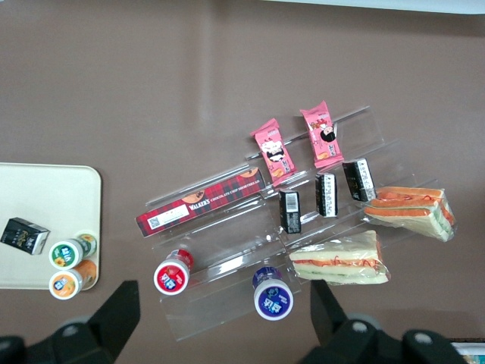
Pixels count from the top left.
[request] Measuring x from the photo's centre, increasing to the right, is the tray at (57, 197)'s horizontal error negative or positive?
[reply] Negative
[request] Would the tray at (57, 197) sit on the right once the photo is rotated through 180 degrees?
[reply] Yes
